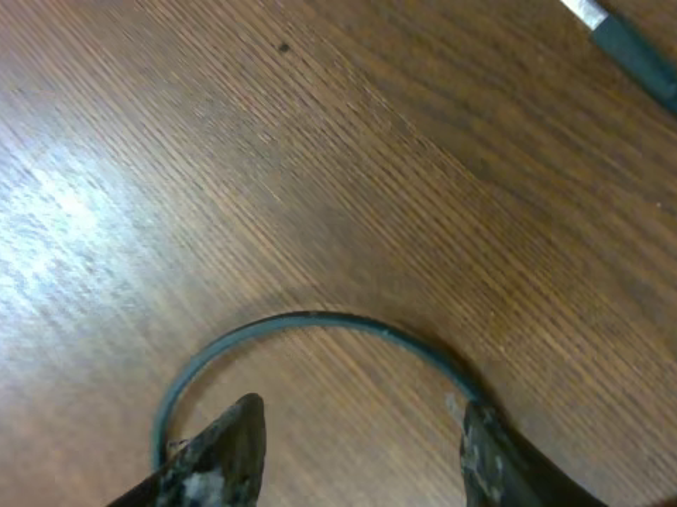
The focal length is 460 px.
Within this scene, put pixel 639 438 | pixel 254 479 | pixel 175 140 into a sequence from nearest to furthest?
pixel 254 479 < pixel 639 438 < pixel 175 140

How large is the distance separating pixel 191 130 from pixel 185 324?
6.3 centimetres

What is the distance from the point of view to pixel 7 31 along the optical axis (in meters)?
0.174

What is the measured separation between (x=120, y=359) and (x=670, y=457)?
0.165 meters

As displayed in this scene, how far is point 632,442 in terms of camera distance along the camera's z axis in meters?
0.114

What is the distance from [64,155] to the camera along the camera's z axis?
16.6cm

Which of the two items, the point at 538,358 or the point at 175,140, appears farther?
the point at 175,140

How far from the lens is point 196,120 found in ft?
0.499

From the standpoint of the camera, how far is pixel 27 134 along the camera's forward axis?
0.170 meters

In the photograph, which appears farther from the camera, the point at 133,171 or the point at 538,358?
the point at 133,171

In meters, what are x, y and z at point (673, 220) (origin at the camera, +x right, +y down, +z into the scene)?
(0.088, -0.009, 0.113)

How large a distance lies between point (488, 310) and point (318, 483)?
0.072 m

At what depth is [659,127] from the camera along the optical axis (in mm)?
115

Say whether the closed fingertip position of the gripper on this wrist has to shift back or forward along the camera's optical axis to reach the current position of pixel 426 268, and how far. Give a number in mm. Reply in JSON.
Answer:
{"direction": "forward", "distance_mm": 36}

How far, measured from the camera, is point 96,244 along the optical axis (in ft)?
0.528

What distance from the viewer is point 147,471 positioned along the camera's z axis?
0.501 ft

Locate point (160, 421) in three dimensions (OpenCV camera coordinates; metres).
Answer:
(-0.058, 0.055, 0.152)

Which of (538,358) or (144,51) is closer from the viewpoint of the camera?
(538,358)

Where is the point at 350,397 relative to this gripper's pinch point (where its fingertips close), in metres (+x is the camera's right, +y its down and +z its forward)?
(-0.002, 0.008, 0.041)

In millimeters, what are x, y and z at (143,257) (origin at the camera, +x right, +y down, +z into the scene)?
(-65, 1, 156)

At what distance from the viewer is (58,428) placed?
6.40 inches

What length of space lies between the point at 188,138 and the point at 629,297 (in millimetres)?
140

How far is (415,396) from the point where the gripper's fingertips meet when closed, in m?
0.040

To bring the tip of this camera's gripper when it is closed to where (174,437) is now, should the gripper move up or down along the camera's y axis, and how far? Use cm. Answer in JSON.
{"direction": "down", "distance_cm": 2.5}

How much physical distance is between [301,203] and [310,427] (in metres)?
0.068

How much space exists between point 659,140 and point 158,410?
0.169 meters

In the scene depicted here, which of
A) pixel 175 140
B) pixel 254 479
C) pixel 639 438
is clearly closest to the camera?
pixel 254 479
